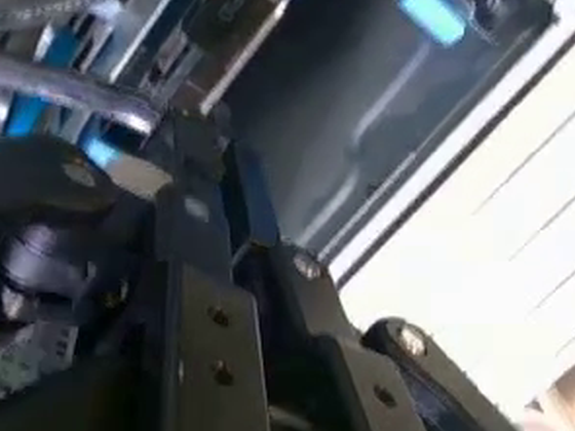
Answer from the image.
How far would I have to move to get from the surface at (554, 182) to the surface at (211, 332) in a straight line? Use a full sentence.
Answer:
Measured point to point, the surface at (554, 182) and the surface at (211, 332) are 353 mm apart.
How far off is the surface at (459, 203) from whoever took this picture? Use a full sentence.
Answer:
From the viewpoint of this photo, the surface at (459, 203) is 405 mm away.
Please compute the straight-line distance between the surface at (104, 272) and the surface at (459, 203). Use a full sentence.
Answer:
The surface at (459, 203) lies at a distance from the surface at (104, 272) of about 318 mm.
